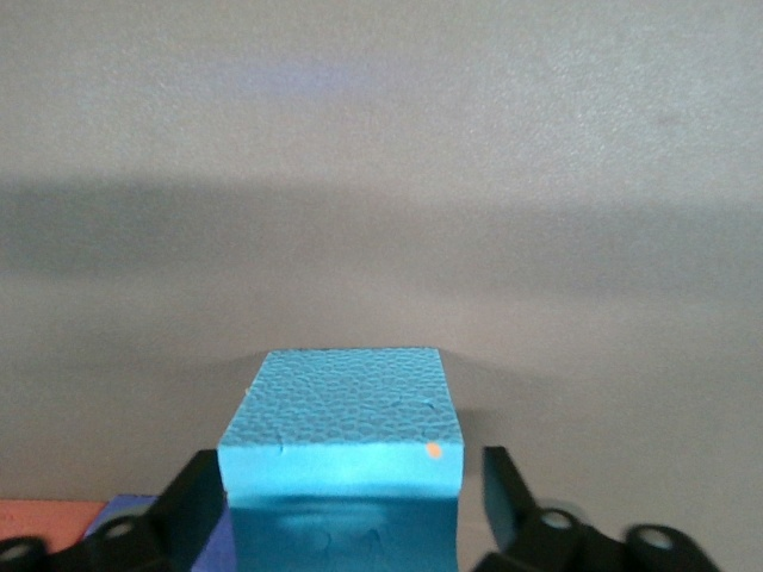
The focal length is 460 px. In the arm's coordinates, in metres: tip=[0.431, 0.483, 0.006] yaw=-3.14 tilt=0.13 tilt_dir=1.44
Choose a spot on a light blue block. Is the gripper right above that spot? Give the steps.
Light blue block: pixel (340, 449)
Spot straight below the gripper: (354, 455)
Gap right in the image ≈ 0.001 m
Gap up in the image ≈ 0.035 m
Image right, in the arm's axes = (cos(yaw), sin(yaw)) = (cos(-3.14), sin(-3.14)) = (-1.000, -0.002)
Image up, in the arm's axes = (-sin(yaw), cos(yaw)) = (0.002, -1.000)
Move = gap right × image right + gap up × image up = 0.001 × (-1.000, -0.002) + 0.035 × (0.002, -1.000) = (-0.001, -0.035) m
Target = tip + move = (0.431, 0.483) + (-0.001, -0.035) = (0.430, 0.448) m
Distance to move = √((-0.001)² + (-0.035)²) = 0.035 m
Lined up (within 0.02 m)? 0.035 ≥ 0.02, so no
